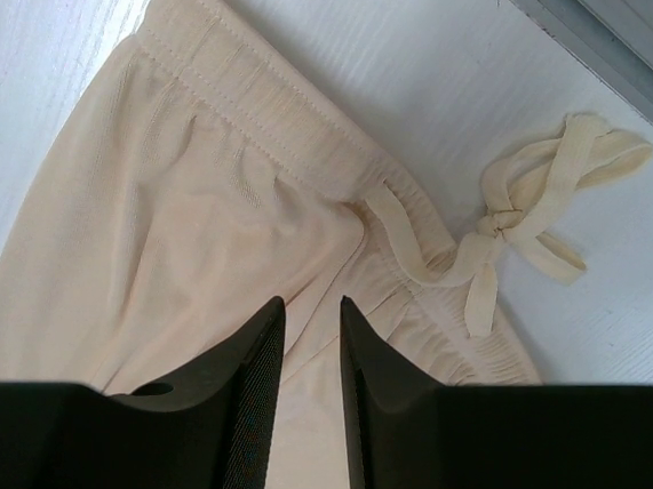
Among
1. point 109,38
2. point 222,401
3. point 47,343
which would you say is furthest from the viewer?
point 47,343

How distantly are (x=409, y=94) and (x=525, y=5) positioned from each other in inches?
2.17

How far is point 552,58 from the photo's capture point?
0.183 metres

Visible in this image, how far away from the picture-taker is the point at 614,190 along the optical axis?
211 millimetres

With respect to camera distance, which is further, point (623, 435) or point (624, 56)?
point (624, 56)

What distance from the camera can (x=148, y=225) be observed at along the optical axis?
21.9 centimetres

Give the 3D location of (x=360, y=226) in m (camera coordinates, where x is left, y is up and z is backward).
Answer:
(-0.017, 0.009, -0.219)

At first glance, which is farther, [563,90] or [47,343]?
[47,343]

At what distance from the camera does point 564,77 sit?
0.611 ft

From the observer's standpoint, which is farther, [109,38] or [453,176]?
[453,176]

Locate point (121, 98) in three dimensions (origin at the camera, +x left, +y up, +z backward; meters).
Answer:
(0.086, 0.061, -0.190)

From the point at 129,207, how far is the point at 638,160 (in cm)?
23.6

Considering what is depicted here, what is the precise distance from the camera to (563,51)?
0.181 metres

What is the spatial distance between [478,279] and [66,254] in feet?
0.688

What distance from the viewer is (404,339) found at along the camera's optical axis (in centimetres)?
25.3

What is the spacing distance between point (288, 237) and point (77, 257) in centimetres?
10.9

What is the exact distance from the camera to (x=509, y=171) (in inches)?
8.08

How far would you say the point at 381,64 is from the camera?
184 millimetres

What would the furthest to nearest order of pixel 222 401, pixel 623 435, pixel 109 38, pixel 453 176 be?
1. pixel 453 176
2. pixel 109 38
3. pixel 222 401
4. pixel 623 435

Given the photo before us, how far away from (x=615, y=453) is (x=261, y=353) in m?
0.082

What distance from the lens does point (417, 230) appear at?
0.213 m

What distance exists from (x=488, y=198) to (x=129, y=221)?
17.2 centimetres

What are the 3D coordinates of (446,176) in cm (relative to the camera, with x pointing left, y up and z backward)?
(-5.5, 3.1, -20.7)
